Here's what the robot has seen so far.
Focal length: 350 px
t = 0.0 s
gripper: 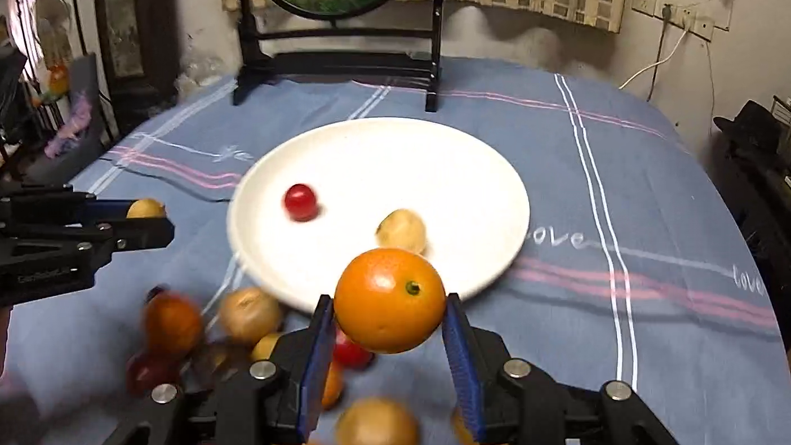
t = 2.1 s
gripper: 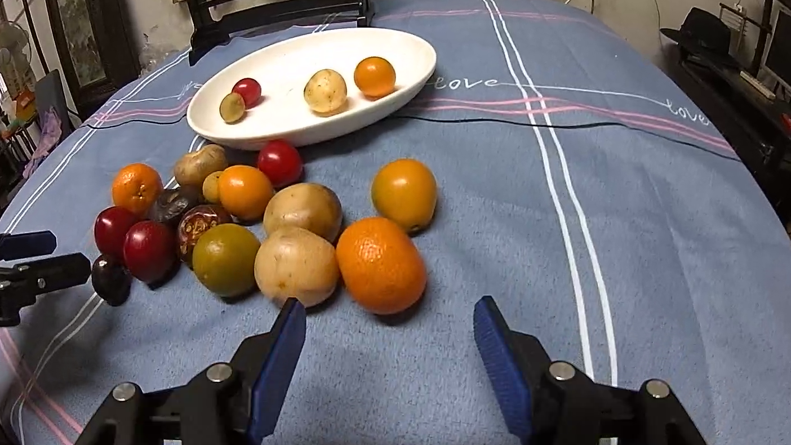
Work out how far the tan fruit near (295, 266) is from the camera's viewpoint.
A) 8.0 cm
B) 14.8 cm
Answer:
B
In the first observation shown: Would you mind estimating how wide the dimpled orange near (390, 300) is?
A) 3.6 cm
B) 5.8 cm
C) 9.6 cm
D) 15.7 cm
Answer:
A
